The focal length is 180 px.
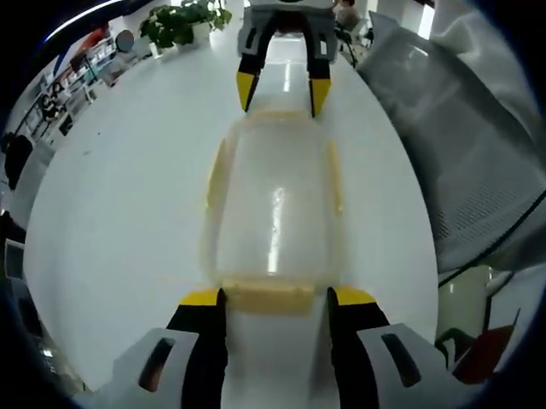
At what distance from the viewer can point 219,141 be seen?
190 millimetres

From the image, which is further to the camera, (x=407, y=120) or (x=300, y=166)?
(x=407, y=120)

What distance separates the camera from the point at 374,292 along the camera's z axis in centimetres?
11.9

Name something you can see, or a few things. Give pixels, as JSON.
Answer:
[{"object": "white table", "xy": [119, 196]}, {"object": "potted plant", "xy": [179, 21]}, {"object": "clear plastic container", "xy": [273, 213]}, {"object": "grey mesh office chair", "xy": [461, 153]}]

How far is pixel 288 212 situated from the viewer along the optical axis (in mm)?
150

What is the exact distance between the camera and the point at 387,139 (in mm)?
196

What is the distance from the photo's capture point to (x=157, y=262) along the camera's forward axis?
0.129 metres

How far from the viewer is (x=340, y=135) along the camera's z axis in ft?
0.638

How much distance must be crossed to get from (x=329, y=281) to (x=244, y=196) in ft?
0.329

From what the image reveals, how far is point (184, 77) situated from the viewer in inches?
11.83

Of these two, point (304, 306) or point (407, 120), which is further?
point (407, 120)

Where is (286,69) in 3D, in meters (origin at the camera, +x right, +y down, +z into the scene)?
(0.017, -0.271, 0.287)

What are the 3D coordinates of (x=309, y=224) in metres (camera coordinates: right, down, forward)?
(0.026, 0.016, 0.145)

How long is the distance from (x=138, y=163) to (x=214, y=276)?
18.3 cm

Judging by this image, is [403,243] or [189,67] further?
[189,67]

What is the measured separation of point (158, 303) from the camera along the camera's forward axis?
11.3 cm

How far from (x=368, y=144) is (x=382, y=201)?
77 mm

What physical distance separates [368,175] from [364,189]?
0.063ft
